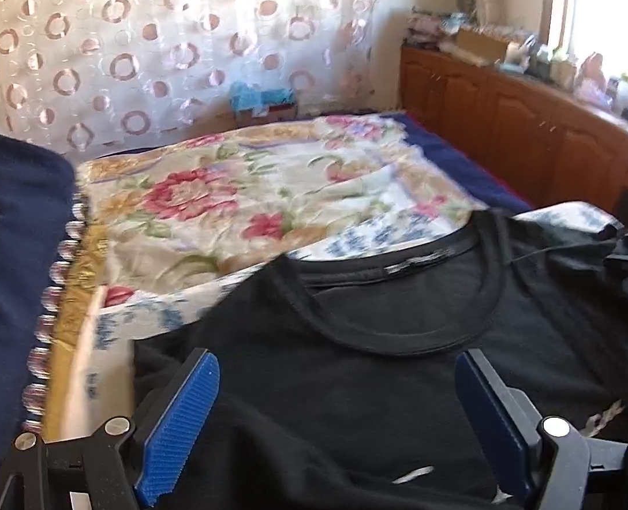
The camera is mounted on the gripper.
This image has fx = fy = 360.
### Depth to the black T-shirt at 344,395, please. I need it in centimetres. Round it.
17cm.

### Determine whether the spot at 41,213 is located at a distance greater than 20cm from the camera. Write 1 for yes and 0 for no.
0

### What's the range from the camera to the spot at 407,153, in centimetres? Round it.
101cm.

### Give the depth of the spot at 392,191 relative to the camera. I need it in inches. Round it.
33in.

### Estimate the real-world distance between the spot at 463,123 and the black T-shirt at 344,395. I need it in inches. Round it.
65in.

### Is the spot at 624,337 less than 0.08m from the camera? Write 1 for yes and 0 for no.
0

